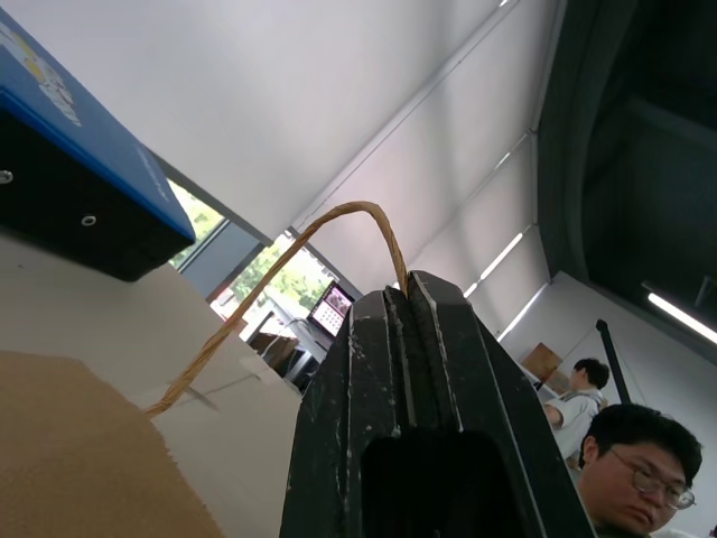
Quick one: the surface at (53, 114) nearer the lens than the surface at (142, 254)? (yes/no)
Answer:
yes
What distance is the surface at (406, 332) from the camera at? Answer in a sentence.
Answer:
The depth is 7.6 centimeters.
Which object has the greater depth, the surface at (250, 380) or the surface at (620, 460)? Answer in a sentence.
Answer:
It would be the surface at (620, 460).
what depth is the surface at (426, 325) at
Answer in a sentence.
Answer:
The camera is 7.3 centimeters from the surface at (426, 325).
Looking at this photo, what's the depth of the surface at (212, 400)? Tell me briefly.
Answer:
Somewhere near 47.4 centimeters.
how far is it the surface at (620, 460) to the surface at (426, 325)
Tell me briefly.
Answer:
About 106.7 centimeters.
